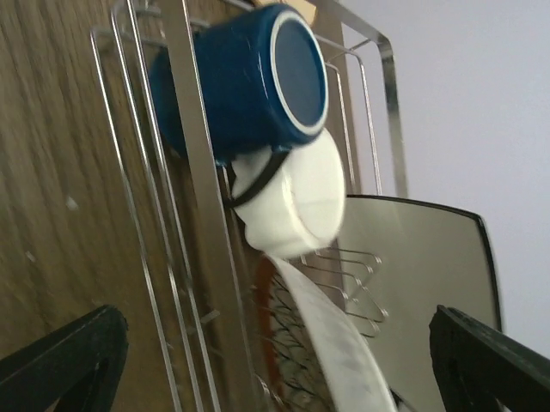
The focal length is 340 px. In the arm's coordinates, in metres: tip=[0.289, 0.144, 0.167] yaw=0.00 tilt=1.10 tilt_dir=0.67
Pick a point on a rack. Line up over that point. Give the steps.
Rack: pixel (215, 235)
Spot straight below the gripper: (39, 292)
Gap right in the picture ~ 0.022 m
Gap up in the picture ~ 0.029 m
Picture right, in the arm's axes = (cos(yaw), sin(yaw)) = (cos(0.00), sin(0.00)) = (1.000, 0.000)
Picture up, in the arm's axes = (-sin(yaw), cos(yaw)) = (0.000, 1.000)
Move = gap right * picture right + gap up * picture up = 0.022 * (1.000, 0.000) + 0.029 * (0.000, 1.000) = (0.022, 0.029) m
Target = tip + move = (0.289, 0.144) + (0.022, 0.029) = (0.311, 0.173) m
Distance to move = sqrt(0.022**2 + 0.029**2) = 0.036 m
Lined up already (within 0.02 m)? 0.036 >= 0.02, so no
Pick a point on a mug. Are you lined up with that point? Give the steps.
Mug: pixel (262, 73)
Spot straight below the gripper: (39, 292)
Gap right in the picture ~ 0.042 m
Gap up in the picture ~ 0.111 m
Picture right, in the arm's axes = (cos(yaw), sin(yaw)) = (cos(0.00), sin(0.00)) = (1.000, 0.000)
Picture up, in the arm's axes = (-sin(yaw), cos(yaw)) = (0.000, 1.000)
Move = gap right * picture right + gap up * picture up = 0.042 * (1.000, 0.000) + 0.111 * (0.000, 1.000) = (0.042, 0.111) m
Target = tip + move = (0.289, 0.144) + (0.042, 0.111) = (0.331, 0.255) m
Distance to move = sqrt(0.042**2 + 0.111**2) = 0.119 m
Lined up (within 0.02 m)? 0.119 >= 0.02, so no
